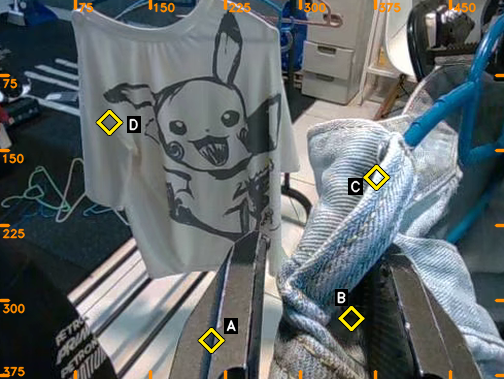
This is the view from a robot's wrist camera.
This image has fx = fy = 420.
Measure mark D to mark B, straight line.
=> Approximately 74.8 cm.
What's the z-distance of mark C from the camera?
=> Approximately 10.0 cm.
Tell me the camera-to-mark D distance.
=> Approximately 76.7 cm.
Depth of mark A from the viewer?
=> Approximately 7.4 cm.
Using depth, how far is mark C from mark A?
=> Approximately 5.4 cm.
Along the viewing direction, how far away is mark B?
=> Approximately 8.7 cm.
